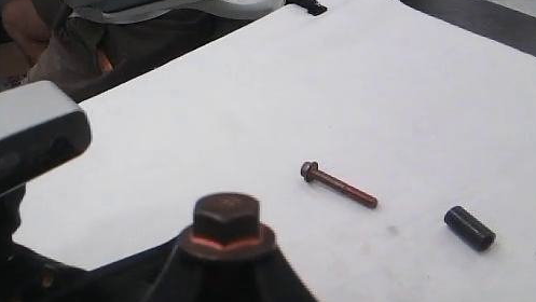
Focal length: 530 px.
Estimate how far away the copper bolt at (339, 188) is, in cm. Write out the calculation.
Physical span ≈ 7.3 cm
Endpoints: (302, 166), (372, 208)
Apparent span = √((372 - 302)² + (208 - 166)²) = 82 px
Depth = focal length × physical span / apparent span = 530 × 7.3 / 82 = 47.2 cm
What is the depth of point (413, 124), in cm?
51.6
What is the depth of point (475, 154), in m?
0.468
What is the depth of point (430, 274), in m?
0.389
